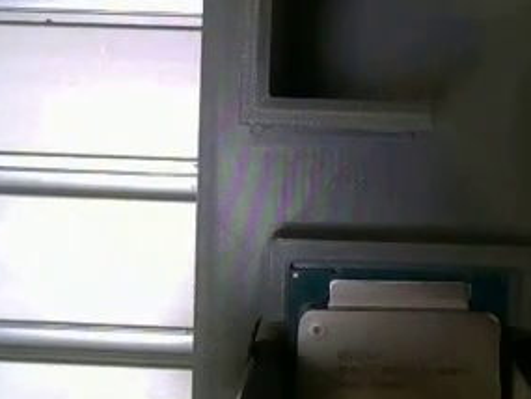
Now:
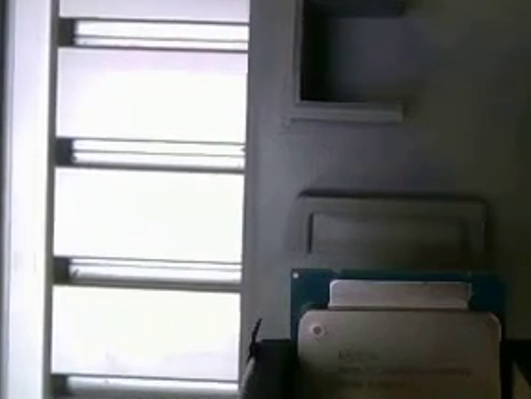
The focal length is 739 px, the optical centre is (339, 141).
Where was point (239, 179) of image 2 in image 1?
[190, 210]
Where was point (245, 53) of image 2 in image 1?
[198, 31]
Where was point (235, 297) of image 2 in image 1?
[185, 373]
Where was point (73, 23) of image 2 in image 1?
out of view
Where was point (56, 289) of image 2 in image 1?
out of view
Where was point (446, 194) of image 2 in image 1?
[484, 233]
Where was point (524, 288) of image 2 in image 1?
out of view
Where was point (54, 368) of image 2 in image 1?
out of view
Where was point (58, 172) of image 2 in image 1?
out of view
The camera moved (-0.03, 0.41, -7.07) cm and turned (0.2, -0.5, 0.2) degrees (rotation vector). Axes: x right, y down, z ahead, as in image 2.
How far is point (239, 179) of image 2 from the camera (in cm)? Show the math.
Same point in image 1: (190, 210)
Lens distortion: small
With the camera's turn undone = (190, 210) rotated by (-0.2, 0.5, -0.2) degrees = (197, 213)
Parallax in x = 197 - 239 = -42 px
Pixels from centre = 197 - 339 = -142 px
Depth = (focal length * move right - pixels from centre * move ahead) / parallax = (739 * (-0.03) - (-142) * (-7.07)) / (-42) = (-22.17 - 1003.94) / (-42) = -1026.11 / (-42) = 24.4 cm
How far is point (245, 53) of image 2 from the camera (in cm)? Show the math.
Same point in image 1: (198, 31)
Lens distortion: small
With the camera's turn undone = (198, 31) rotated by (-0.2, 0.5, -0.2) degrees = (204, 34)
Parallax in x = 204 - 245 = -41 px
Pixels from centre = 204 - 339 = -135 px
Depth = (focal length * move right - pixels from centre * move ahead) / parallax = (739 * (-0.03) - (-135) * (-7.07)) / (-41) = (-22.17 - 954.45) / (-41) = -976.62 / (-41) = 23.8 cm
